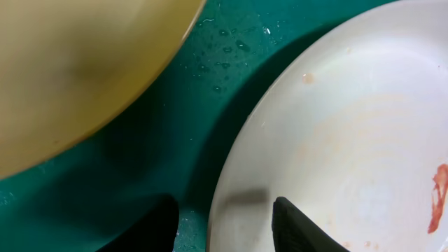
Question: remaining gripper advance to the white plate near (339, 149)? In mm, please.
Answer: 25 mm forward.

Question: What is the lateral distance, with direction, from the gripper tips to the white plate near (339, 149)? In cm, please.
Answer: 5.8 cm right, approximately.

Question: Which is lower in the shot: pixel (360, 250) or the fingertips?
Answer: In the shot, pixel (360, 250) appears lower than the fingertips.

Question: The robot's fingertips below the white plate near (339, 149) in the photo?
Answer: Yes.

